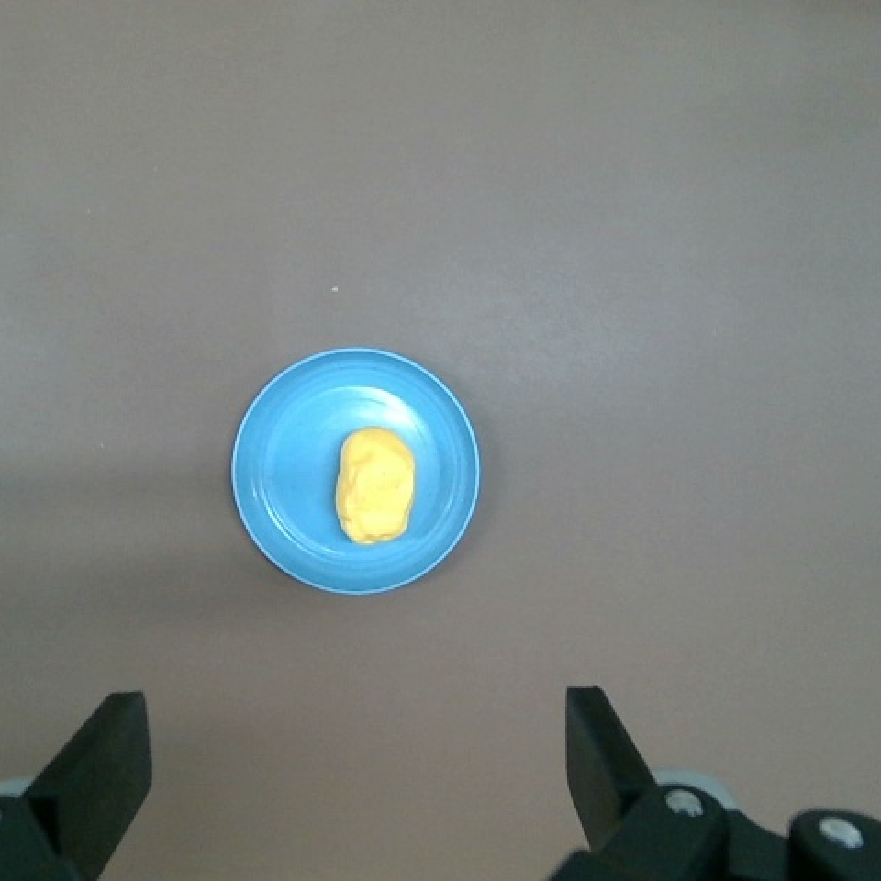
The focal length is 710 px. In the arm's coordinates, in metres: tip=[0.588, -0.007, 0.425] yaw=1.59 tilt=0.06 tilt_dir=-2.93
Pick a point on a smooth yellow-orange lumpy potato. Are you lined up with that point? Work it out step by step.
Smooth yellow-orange lumpy potato: at (377, 467)
Where the gripper would land: (391, 492)
Offset right in the picture: about -0.012 m
Offset up in the picture: about 0.020 m
Picture right, in the arm's axes = (cos(yaw), sin(yaw)) = (cos(1.59), sin(1.59)) = (-0.019, 1.000)
Picture up, in the arm's axes = (-sin(yaw), cos(yaw)) = (-1.000, -0.019)
Move = offset right * picture right + offset up * picture up = -0.012 * (-0.019, 1.000) + 0.020 * (-1.000, -0.019) = (-0.020, -0.012) m
Target = tip + move = (0.588, -0.007) + (-0.020, -0.012) = (0.568, -0.019) m
Length of the move = sqrt((-0.020)^2 + (-0.012)^2) = 0.023 m
Lined up (within 0.02 m)? 0.023 >= 0.02, so no
